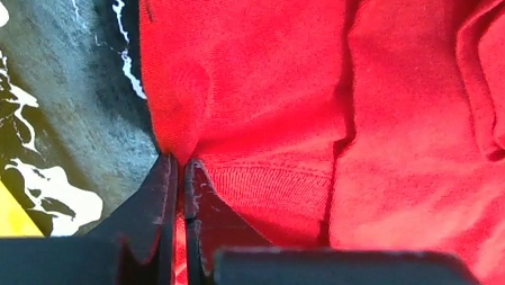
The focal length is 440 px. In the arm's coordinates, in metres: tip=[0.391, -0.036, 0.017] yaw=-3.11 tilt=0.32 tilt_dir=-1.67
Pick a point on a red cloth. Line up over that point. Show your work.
Red cloth: pixel (274, 64)
Where the gripper would land: (182, 162)
Gap right in the image ≈ 0.027 m
Gap up in the image ≈ 0.039 m
Image right, in the arm's axes = (cos(yaw), sin(yaw)) = (cos(-3.11), sin(-3.11)) = (-1.000, -0.032)
Image up, in the arm's axes = (-sin(yaw), cos(yaw)) = (0.032, -1.000)
Move = gap right × image right + gap up × image up = 0.027 × (-1.000, -0.032) + 0.039 × (0.032, -1.000) = (-0.026, -0.040) m
Goal = tip + move = (0.391, -0.036) + (-0.026, -0.040) = (0.365, -0.076) m
Distance to move = √((-0.026)² + (-0.040)²) = 0.048 m
Lined up already (within 0.02 m)? 0.048 ≥ 0.02, so no
